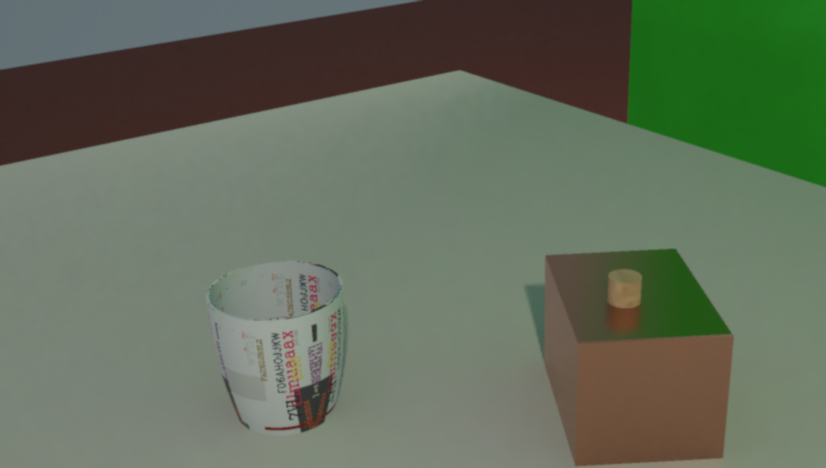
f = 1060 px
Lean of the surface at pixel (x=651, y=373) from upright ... 0 degrees
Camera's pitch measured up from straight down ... 67 degrees
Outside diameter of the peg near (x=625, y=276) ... 0.010 m
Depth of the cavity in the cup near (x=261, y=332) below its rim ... 0.044 m
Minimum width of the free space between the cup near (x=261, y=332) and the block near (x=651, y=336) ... 0.071 m
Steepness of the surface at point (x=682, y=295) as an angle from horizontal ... 0 degrees
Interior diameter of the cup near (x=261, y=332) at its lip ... 0.043 m
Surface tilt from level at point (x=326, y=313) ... 89 degrees
